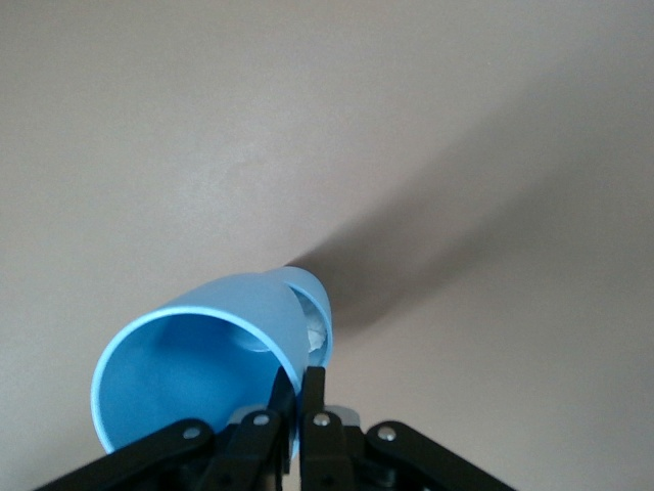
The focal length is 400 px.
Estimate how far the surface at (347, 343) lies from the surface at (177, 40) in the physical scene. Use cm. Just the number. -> 29.6
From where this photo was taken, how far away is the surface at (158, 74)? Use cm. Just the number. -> 32.8
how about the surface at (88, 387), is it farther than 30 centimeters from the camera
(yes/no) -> yes
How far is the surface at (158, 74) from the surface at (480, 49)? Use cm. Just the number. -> 26.3
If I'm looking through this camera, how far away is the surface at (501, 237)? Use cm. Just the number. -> 33.4
